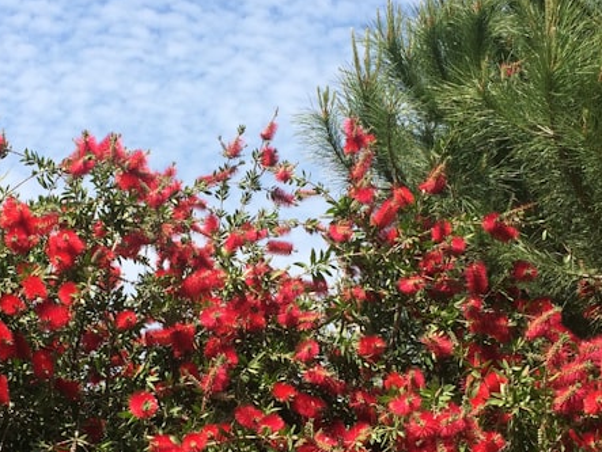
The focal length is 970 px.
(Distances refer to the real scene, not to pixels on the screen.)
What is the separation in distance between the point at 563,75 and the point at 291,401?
1570mm

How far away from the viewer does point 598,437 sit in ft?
10.2

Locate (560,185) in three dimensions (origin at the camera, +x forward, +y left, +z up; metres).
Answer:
(3.87, -1.00, 0.15)

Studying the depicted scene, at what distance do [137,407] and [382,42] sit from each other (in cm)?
324

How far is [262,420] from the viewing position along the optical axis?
295cm

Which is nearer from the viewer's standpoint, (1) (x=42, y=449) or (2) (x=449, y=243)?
(1) (x=42, y=449)

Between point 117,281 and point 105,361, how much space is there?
30 centimetres

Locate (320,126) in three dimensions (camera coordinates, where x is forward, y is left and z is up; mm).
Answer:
(5652, -104, 566)

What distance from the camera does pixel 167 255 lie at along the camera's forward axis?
3.56 m

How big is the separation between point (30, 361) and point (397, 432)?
1215mm

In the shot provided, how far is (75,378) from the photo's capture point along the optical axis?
3.29 metres

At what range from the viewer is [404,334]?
3.95 meters

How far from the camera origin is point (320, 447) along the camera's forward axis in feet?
9.81

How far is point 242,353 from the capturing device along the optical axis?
3.44m

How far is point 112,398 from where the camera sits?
3228mm

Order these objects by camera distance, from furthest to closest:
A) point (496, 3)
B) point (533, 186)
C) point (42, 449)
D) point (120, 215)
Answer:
point (496, 3), point (533, 186), point (120, 215), point (42, 449)

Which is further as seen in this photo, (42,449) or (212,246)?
(212,246)

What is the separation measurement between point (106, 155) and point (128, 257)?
41 cm

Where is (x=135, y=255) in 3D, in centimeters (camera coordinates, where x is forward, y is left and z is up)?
(352, 61, -11)

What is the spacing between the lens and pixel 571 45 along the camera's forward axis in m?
3.76

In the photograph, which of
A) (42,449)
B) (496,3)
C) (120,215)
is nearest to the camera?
(42,449)

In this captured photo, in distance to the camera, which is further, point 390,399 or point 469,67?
point 469,67

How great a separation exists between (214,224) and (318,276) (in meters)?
0.46
